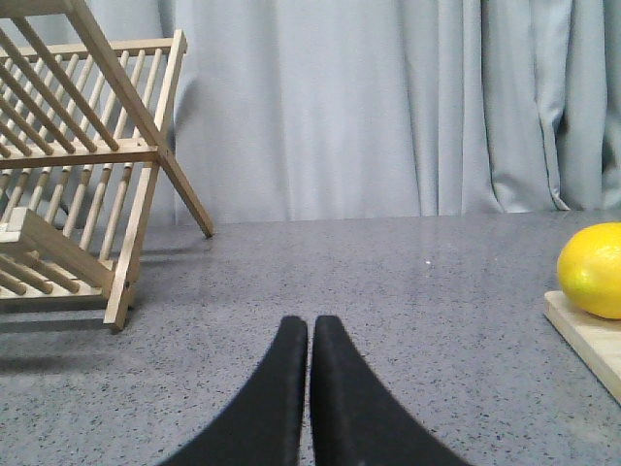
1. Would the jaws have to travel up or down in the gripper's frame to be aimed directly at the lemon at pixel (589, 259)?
Shift down.
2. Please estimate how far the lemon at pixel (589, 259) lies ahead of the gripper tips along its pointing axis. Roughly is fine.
Around 7 inches to go.
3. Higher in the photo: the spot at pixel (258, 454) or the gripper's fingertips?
The gripper's fingertips are higher in the photo.
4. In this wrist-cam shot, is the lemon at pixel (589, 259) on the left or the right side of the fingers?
Looks like right.
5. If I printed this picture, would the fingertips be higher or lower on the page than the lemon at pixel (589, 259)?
In the picture, the fingertips appear lower than the lemon at pixel (589, 259).
